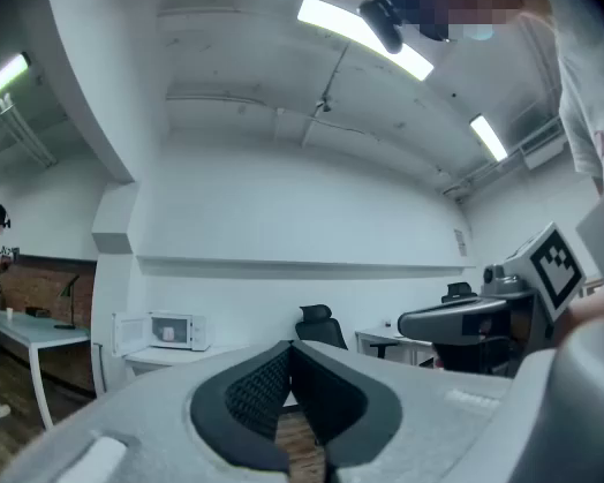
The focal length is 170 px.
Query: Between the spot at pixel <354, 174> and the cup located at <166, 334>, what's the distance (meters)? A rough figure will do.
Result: 2.77 meters
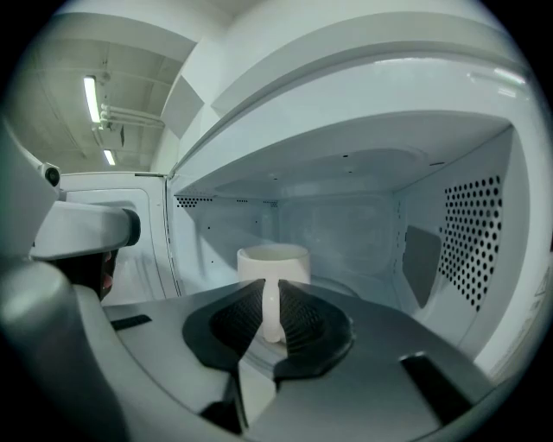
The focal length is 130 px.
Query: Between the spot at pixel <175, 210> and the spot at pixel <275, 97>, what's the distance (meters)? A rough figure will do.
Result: 0.19 meters
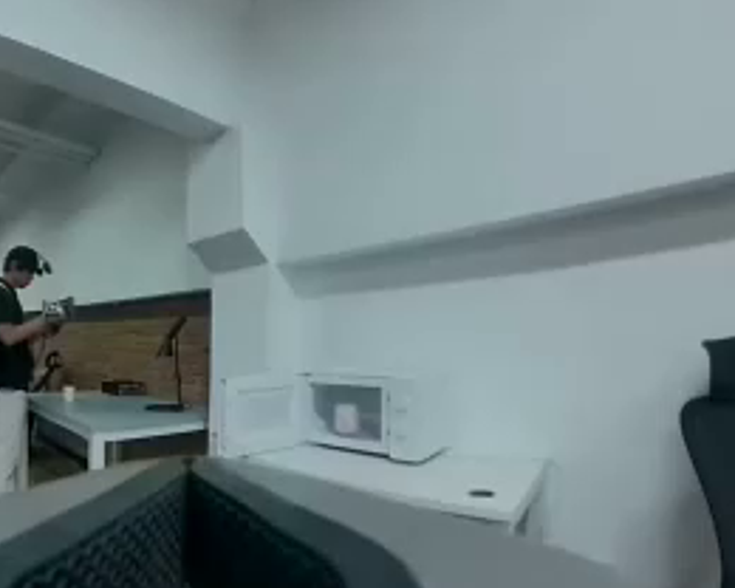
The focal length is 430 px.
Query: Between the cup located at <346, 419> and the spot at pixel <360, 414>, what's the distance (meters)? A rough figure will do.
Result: 0.08 meters
